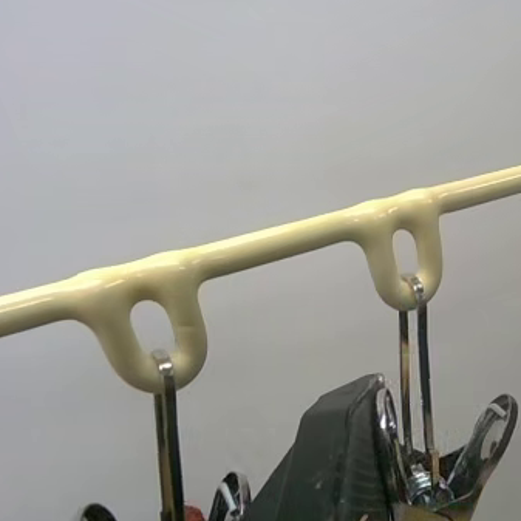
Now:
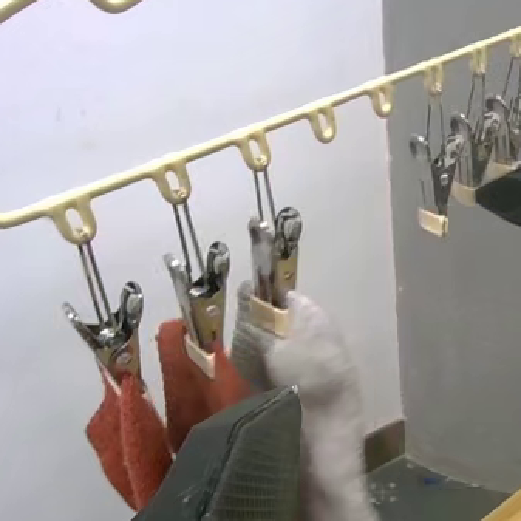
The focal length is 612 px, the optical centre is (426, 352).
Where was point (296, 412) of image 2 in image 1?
on the gripper
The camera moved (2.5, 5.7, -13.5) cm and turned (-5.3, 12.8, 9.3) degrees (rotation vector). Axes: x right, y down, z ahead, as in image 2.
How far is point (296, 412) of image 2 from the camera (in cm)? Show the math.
In image 1: it moves with the camera, so can't triangulate
Depth ≈ 10.5 cm
